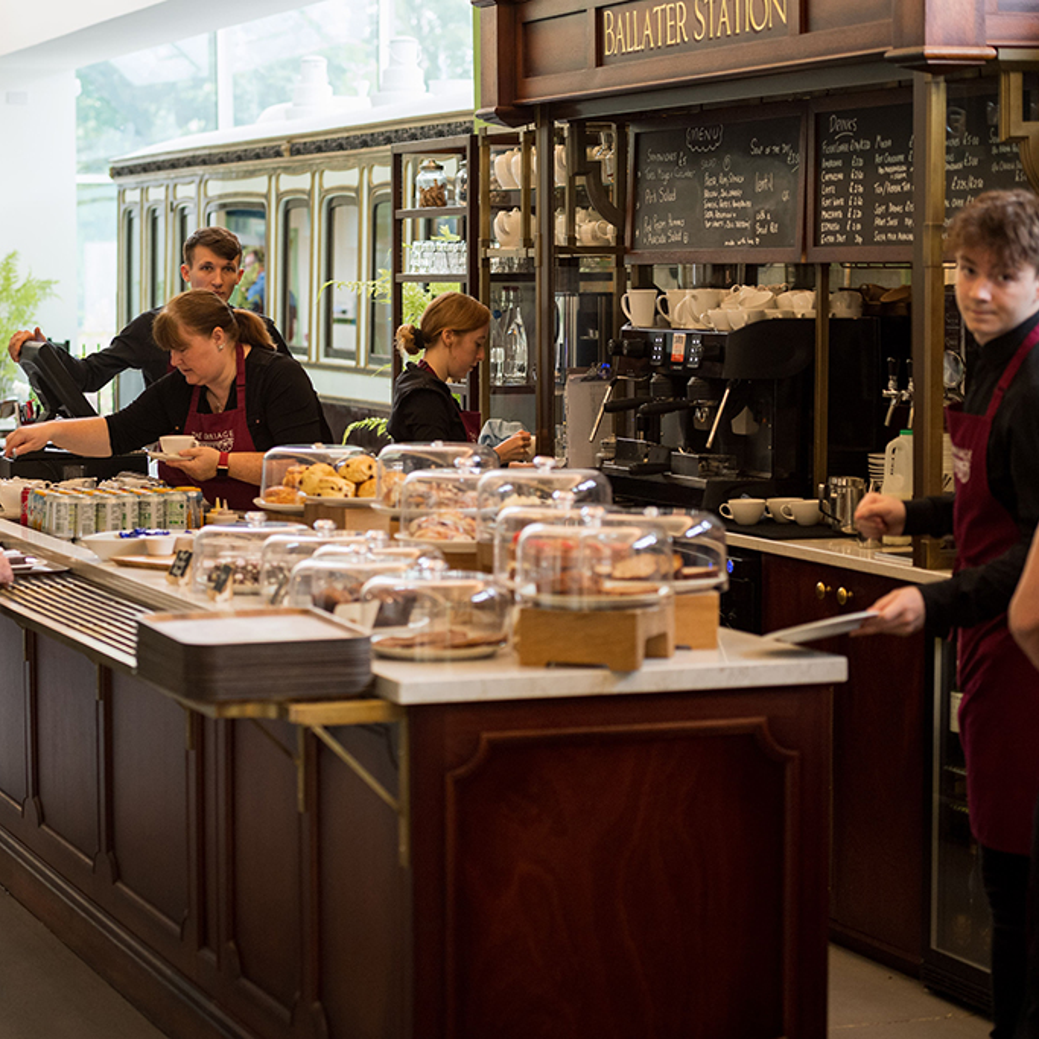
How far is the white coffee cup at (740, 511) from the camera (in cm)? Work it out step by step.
Edge pixels: (719, 511), (765, 511)
Physical size ~ 12.5 cm
Apparent size = 765 - 719 = 46 px
Focal length ~ 1820 px
Distance from the camera = focal length * physical size / apparent size = 1820 * 12.5 / 46 = 494.6 cm
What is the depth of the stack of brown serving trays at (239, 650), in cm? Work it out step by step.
Edge pixels: (136, 657), (372, 651)
Physical size ~ 38.4 cm
Apparent size = sqrt((372 - 136)**2 + (657 - 651)**2) = 236 px
Distance from the camera = focal length * physical size / apparent size = 1820 * 38.4 / 236 = 296.1 cm
